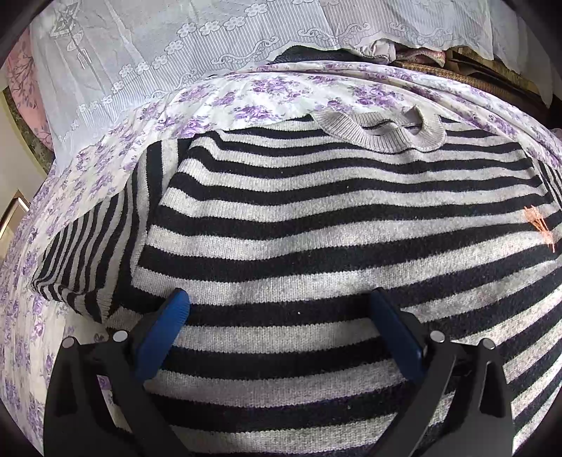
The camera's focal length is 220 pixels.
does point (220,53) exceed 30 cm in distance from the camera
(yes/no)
Yes
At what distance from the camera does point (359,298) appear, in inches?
Approx. 3.8 in
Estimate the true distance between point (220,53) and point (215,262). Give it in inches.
Approx. 21.6 in
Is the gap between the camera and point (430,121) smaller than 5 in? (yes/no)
No
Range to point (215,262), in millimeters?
Approx. 117 mm
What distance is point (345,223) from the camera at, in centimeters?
Approx. 11.7 cm
